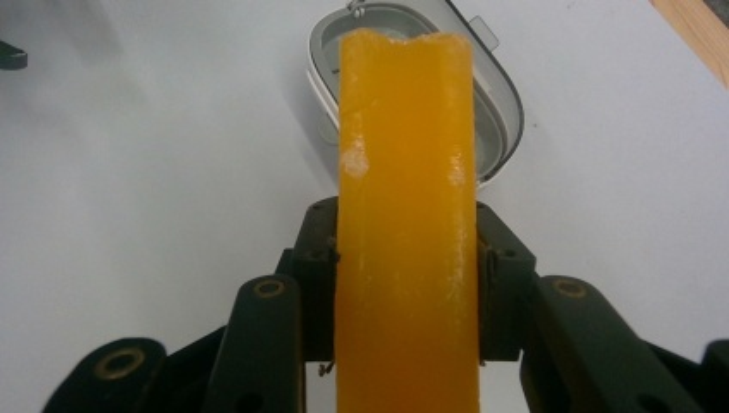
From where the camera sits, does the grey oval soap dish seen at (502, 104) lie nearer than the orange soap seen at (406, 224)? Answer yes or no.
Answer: No
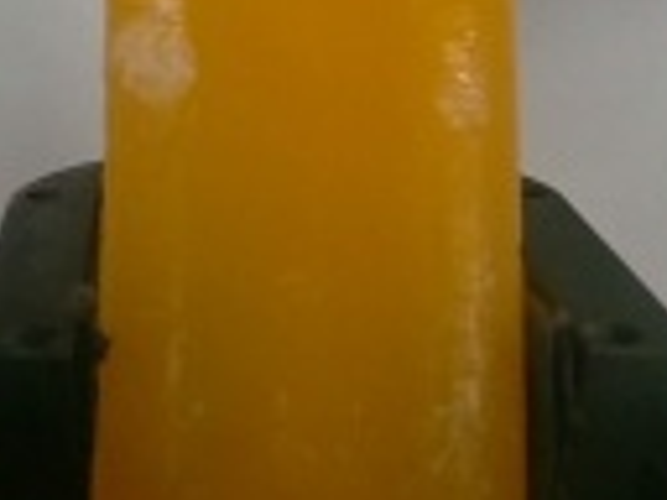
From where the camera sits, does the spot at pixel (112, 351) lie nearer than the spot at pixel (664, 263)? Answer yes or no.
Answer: Yes
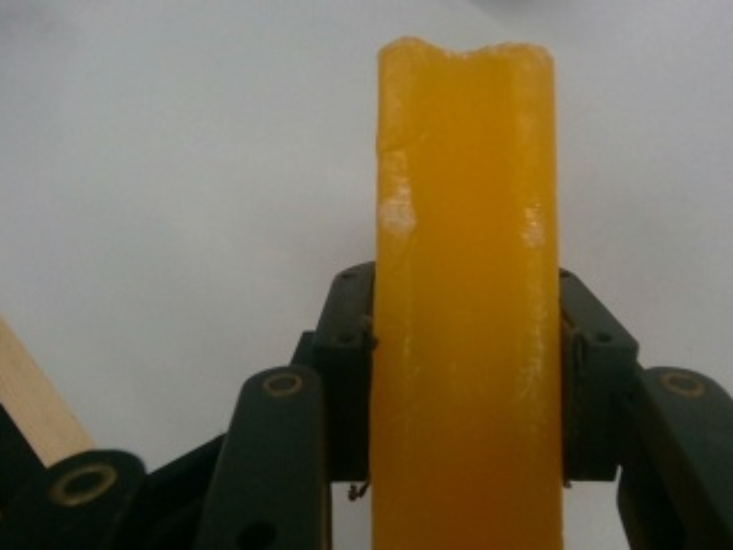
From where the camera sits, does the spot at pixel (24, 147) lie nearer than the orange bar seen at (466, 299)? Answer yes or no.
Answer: No
